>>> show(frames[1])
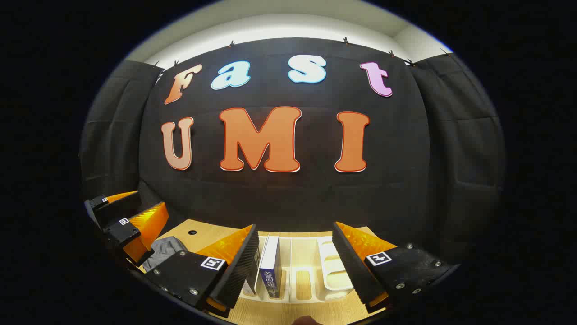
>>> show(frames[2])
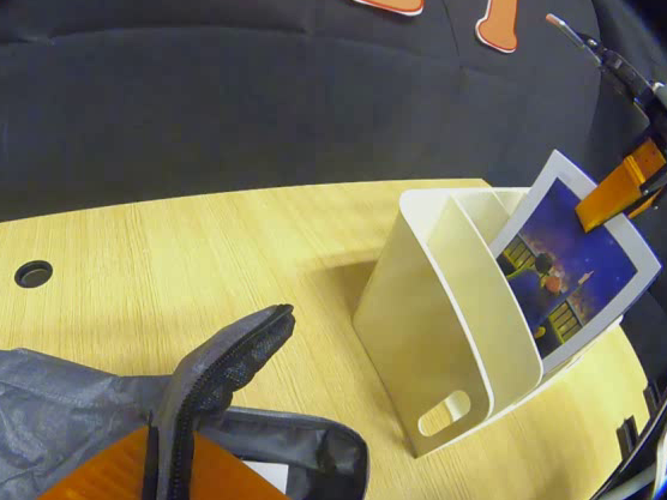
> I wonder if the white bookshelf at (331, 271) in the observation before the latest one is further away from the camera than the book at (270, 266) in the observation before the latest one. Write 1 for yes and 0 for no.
1
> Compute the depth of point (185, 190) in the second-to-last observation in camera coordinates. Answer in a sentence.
Point (185, 190) in the second-to-last observation has a depth from the camera of 665 millimetres.
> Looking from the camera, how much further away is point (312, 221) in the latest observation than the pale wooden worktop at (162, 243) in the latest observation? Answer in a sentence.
Depth-wise, point (312, 221) in the latest observation exceeds the pale wooden worktop at (162, 243) in the latest observation by 130 millimetres.
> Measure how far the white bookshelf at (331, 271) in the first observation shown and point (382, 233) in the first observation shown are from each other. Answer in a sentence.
The real-world distance between the white bookshelf at (331, 271) in the first observation shown and point (382, 233) in the first observation shown is approximately 681 millimetres.
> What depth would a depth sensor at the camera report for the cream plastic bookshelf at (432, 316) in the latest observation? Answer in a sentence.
The cream plastic bookshelf at (432, 316) in the latest observation is at a depth of 366 millimetres.
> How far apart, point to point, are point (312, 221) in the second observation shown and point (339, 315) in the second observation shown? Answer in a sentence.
The actual distance between point (312, 221) in the second observation shown and point (339, 315) in the second observation shown is close to 209 millimetres.
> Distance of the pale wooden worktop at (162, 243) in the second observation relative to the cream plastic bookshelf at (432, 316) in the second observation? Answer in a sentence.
Measured in 3D, the distance from the cream plastic bookshelf at (432, 316) in the second observation to the pale wooden worktop at (162, 243) in the second observation is 390 millimetres.
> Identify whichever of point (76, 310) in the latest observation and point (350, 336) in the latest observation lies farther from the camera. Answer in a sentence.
Of point (76, 310) in the latest observation and point (350, 336) in the latest observation, the camera is farther from point (350, 336) in the latest observation.
